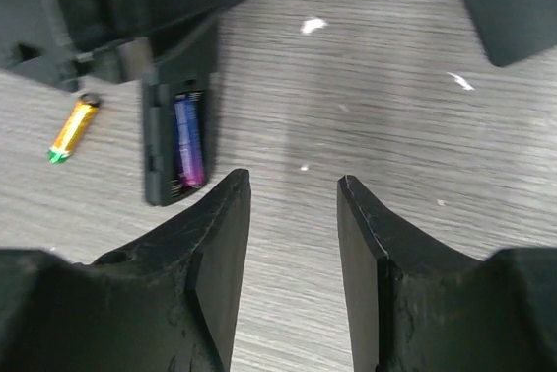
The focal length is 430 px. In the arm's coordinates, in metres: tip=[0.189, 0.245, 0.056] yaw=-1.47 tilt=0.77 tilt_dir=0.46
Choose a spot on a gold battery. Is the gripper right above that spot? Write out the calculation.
Gold battery: pixel (88, 105)
Going straight down, the gripper lands at: (326, 158)
Gap right in the picture ≈ -0.123 m
Gap up in the picture ≈ 0.019 m
Picture right, in the arm's axes = (cos(yaw), sin(yaw)) = (cos(-1.47), sin(-1.47)) = (0.101, -0.995)
Picture up, in the arm's axes = (-sin(yaw), cos(yaw)) = (0.995, 0.101)
Move = gap right × picture right + gap up × picture up = -0.123 × (0.101, -0.995) + 0.019 × (0.995, 0.101) = (0.006, 0.124) m
New position = tip + move = (0.189, 0.245) + (0.006, 0.124) = (0.195, 0.369) m
Length of the move = √(0.006² + 0.124²) = 0.124 m
Lined up (within 0.02 m)? 0.124 ≥ 0.02, so no
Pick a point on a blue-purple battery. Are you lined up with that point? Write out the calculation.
Blue-purple battery: pixel (189, 149)
Going straight down, the gripper lands at: (326, 158)
Gap right in the picture ≈ -0.053 m
Gap up in the picture ≈ 0.005 m
Picture right, in the arm's axes = (cos(yaw), sin(yaw)) = (cos(-1.47), sin(-1.47)) = (0.101, -0.995)
Picture up, in the arm's axes = (-sin(yaw), cos(yaw)) = (0.995, 0.101)
Move = gap right × picture right + gap up × picture up = -0.053 × (0.101, -0.995) + 0.005 × (0.995, 0.101) = (0.000, 0.053) m
New position = tip + move = (0.189, 0.245) + (0.000, 0.053) = (0.189, 0.298) m
Length of the move = √(0.000² + 0.053²) = 0.053 m
Lined up (within 0.02 m)? 0.053 ≥ 0.02, so no
